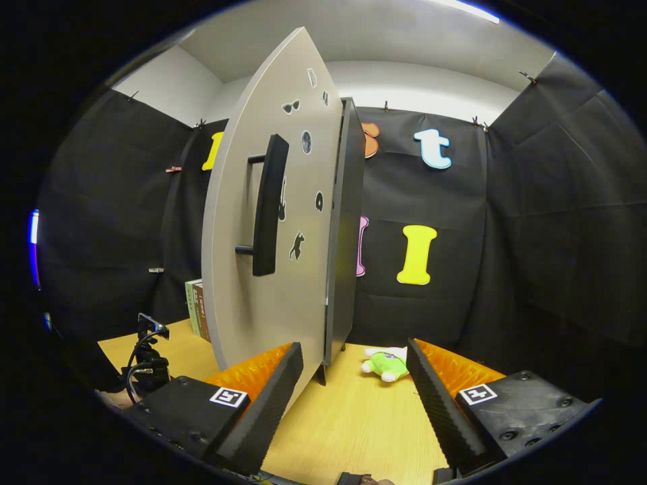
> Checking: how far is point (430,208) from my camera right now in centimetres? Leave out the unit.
86.6
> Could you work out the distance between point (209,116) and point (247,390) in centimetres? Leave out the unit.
182.3
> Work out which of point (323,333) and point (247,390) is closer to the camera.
point (247,390)
